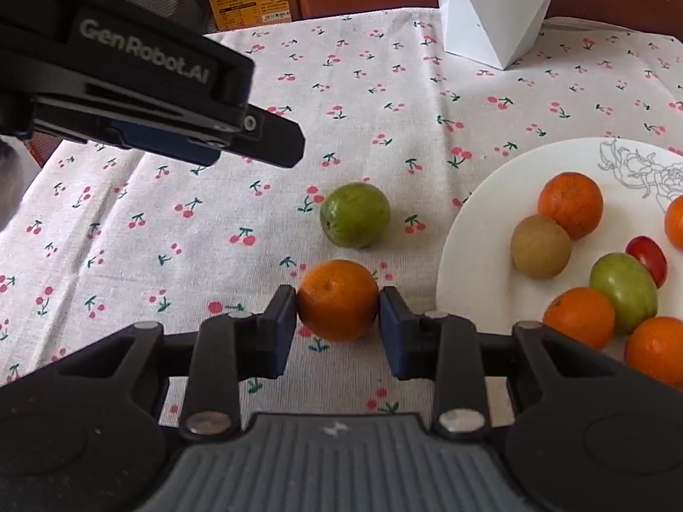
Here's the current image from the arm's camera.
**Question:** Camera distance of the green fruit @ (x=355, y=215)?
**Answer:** ~19.3 centimetres

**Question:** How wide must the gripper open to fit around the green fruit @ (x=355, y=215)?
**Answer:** ~3.3 centimetres

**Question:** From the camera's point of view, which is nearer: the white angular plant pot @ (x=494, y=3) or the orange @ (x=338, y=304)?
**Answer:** the orange

